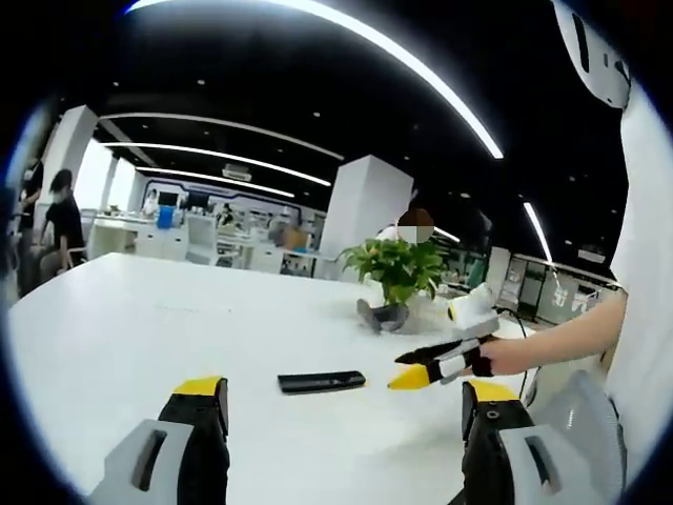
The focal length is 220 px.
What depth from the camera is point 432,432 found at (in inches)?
9.73

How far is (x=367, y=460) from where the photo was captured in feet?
0.63

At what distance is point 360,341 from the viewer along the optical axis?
0.55 metres

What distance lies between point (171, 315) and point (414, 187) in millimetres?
3915

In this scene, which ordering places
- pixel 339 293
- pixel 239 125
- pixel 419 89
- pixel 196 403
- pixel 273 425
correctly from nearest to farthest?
pixel 196 403 → pixel 273 425 → pixel 339 293 → pixel 419 89 → pixel 239 125

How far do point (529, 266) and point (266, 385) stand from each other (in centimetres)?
556.8

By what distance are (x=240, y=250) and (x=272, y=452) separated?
289.9 centimetres

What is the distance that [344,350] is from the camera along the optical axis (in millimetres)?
481

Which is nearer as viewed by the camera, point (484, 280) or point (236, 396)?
point (236, 396)

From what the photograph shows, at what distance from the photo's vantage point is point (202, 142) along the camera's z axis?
3.14 m

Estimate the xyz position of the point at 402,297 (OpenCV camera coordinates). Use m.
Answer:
(0.173, 0.082, 0.696)

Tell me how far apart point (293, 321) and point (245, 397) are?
333mm

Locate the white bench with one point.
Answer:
(126,326)

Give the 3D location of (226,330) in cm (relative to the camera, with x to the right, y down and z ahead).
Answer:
(-26.7, 13.0, 42.4)

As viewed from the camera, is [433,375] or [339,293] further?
[339,293]

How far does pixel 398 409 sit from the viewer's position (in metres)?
0.30

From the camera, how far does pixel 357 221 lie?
10.019ft

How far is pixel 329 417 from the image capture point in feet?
0.86
